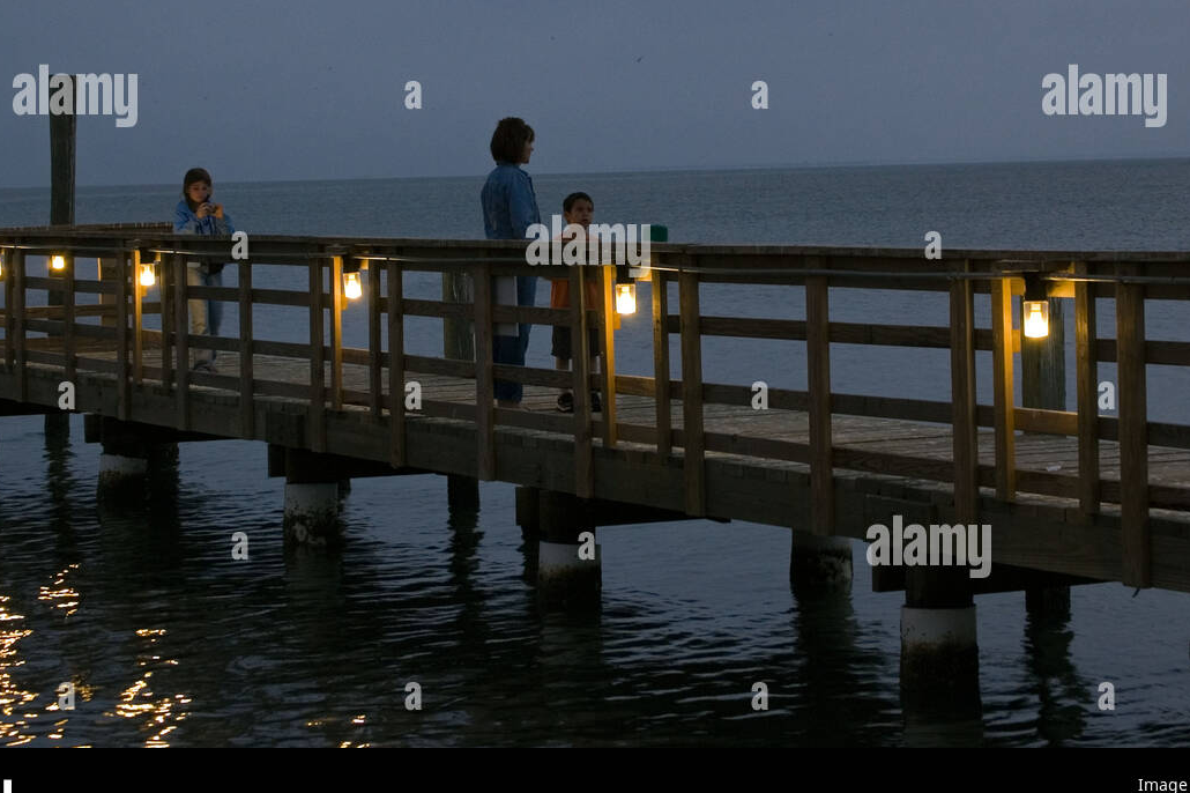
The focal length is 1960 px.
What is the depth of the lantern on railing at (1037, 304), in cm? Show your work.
Edge pixels: (1036, 275), (1036, 341)
Physical size ≈ 27.7 cm
Size in the image = 341 − 275 = 66 px
Distance = focal length × physical size ÷ size in the image = 1960 × 27.7 ÷ 66 = 822.6 cm
